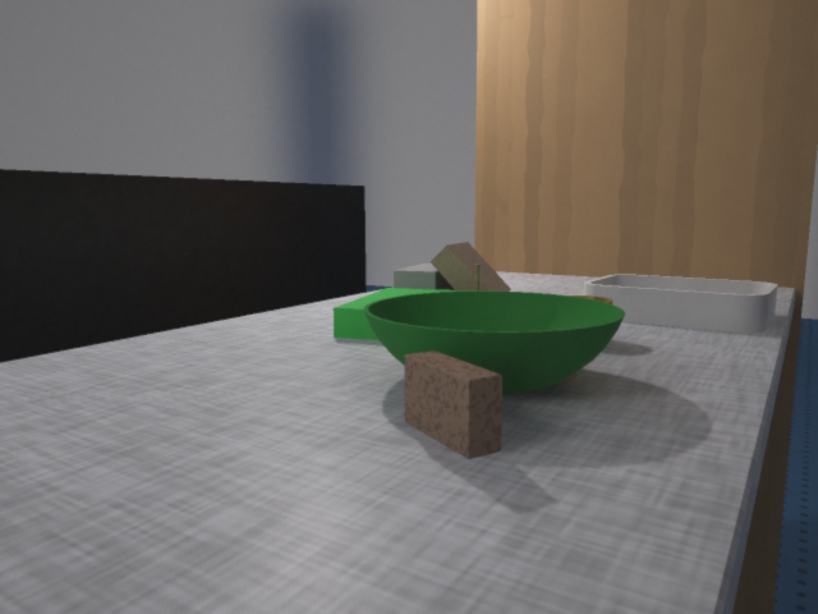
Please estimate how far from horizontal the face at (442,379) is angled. 89 degrees
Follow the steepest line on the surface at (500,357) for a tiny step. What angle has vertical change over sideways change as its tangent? 59 degrees
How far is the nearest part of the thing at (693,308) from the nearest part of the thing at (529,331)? 18.6 cm
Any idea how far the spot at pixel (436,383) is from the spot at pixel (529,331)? 6.5 cm
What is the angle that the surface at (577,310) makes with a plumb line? 24 degrees
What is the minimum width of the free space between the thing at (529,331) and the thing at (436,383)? 0.9 cm
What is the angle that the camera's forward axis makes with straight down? 81 degrees
